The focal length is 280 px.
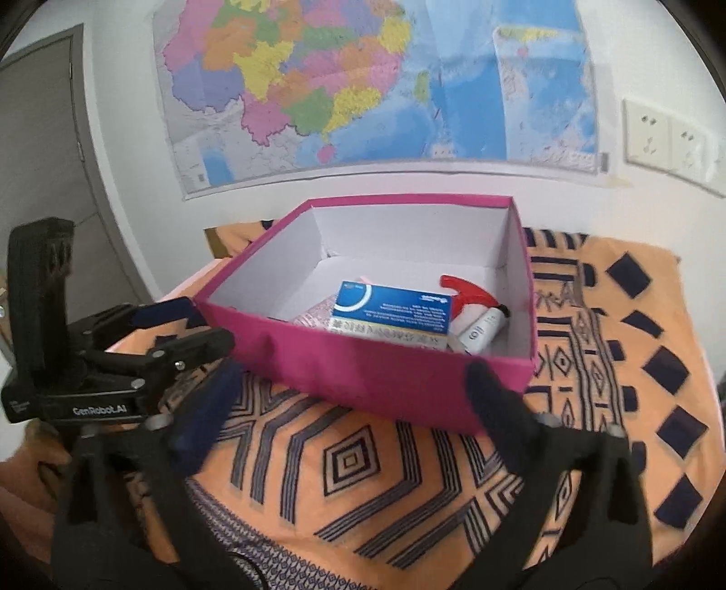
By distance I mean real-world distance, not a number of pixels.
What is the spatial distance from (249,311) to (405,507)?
26.7 cm

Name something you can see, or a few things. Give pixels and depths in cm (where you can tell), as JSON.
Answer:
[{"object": "magenta open box", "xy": [363, 377], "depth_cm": 18.8}, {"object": "red trigger", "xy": [469, 290], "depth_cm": 30.5}, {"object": "cloth", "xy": [363, 477], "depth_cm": 17.7}, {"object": "pink packet", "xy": [318, 313], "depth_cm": 28.2}, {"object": "grey door", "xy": [41, 159]}]

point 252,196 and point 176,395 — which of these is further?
point 252,196

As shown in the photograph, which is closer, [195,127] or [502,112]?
[502,112]

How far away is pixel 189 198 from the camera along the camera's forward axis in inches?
25.92

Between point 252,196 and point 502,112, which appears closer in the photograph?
point 502,112

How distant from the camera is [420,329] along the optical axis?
229 mm

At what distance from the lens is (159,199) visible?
2.477 feet

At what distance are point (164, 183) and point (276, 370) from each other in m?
0.788

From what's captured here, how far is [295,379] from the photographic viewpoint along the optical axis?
24.3 cm

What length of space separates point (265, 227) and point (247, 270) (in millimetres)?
222

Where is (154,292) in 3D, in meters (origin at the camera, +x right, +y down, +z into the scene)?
(-1.069, 0.040, 1.234)

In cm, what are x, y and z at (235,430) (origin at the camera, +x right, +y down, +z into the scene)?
(-11.3, 14.1, 22.7)

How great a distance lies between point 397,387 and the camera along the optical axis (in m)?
0.180

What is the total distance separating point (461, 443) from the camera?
0.601 feet

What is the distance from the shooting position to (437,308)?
233 mm

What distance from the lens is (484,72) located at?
9.40 inches

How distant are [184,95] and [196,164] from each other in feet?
0.617
